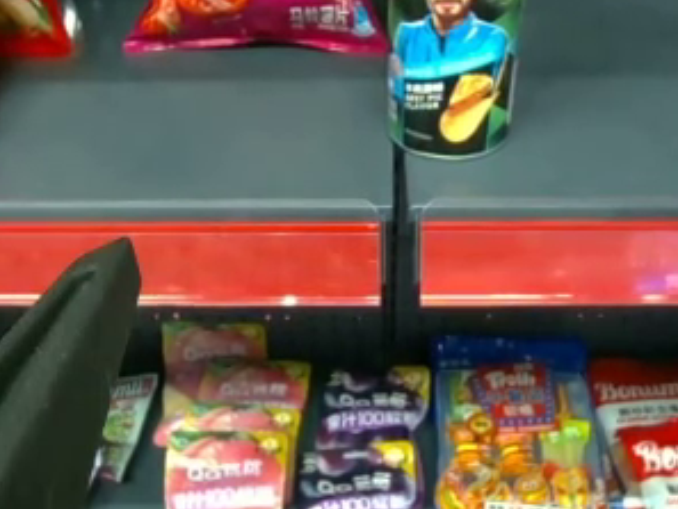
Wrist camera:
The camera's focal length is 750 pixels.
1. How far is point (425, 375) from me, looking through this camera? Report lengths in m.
0.749 meters
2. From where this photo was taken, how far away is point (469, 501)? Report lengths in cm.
63.7 centimeters
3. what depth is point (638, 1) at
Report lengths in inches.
21.4 inches
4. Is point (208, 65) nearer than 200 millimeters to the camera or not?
no
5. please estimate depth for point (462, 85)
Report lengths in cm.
35.9 centimeters
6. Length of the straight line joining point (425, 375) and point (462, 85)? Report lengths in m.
0.440 meters
